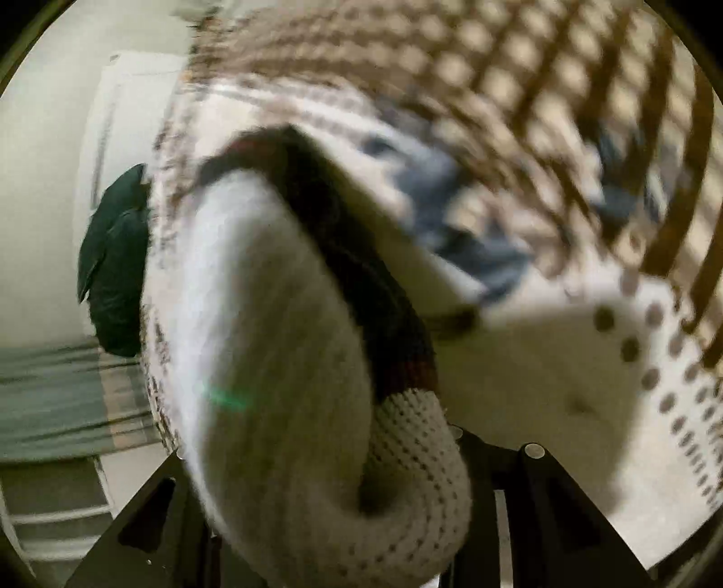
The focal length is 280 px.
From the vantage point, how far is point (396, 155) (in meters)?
0.134

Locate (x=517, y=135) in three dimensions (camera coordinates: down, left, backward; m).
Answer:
(-0.076, -0.071, -0.093)

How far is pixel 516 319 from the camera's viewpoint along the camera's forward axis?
10.7 centimetres

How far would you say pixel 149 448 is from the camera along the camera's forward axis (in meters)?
1.099

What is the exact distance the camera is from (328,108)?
15.9 cm

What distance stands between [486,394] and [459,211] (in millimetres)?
87

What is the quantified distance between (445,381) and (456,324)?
1.17 inches

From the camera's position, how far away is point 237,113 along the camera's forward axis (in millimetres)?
251

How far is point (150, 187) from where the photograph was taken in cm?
88.5

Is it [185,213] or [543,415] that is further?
[185,213]

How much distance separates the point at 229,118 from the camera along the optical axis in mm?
265

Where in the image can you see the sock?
(289,344)

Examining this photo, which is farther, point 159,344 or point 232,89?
point 159,344

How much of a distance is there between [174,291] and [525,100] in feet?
2.084

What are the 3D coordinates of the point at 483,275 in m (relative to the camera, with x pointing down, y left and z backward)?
(-0.013, -0.055, -0.115)

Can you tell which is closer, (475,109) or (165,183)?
(475,109)

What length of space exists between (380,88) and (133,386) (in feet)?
6.381

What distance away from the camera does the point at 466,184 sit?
0.113 meters
